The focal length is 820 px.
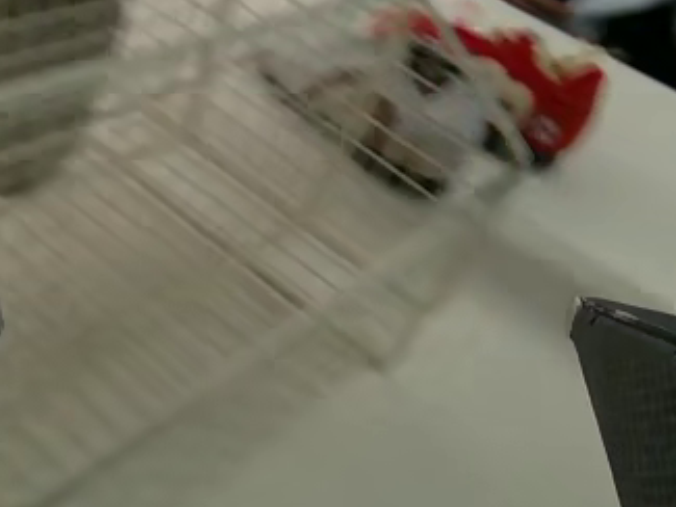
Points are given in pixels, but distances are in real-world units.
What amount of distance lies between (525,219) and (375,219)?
0.101 metres

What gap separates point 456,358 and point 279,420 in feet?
0.321

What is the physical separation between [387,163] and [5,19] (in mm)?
232

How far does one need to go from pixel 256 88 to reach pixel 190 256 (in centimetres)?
16.6

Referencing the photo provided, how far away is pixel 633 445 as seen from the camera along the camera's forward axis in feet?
0.307

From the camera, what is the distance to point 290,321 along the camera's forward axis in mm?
354

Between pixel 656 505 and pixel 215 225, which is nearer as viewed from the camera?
pixel 656 505

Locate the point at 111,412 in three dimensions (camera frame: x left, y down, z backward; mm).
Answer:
(80, 57, -285)

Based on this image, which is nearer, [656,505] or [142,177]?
[656,505]

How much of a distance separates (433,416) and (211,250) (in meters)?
0.121

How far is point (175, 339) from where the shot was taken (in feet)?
1.060

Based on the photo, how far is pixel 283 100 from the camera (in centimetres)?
49.0

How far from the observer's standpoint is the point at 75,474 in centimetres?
26.1

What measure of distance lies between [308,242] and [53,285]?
0.426 ft

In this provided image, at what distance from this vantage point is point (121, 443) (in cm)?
27.7

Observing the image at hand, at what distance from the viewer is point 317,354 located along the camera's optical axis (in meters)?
0.345

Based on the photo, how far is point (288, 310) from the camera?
358 millimetres

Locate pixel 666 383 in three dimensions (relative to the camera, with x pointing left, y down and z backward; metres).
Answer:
(-0.032, 0.013, -0.086)

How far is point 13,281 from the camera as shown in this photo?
1.030 feet

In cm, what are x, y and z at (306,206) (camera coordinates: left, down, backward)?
(1.6, -2.4, -42.2)
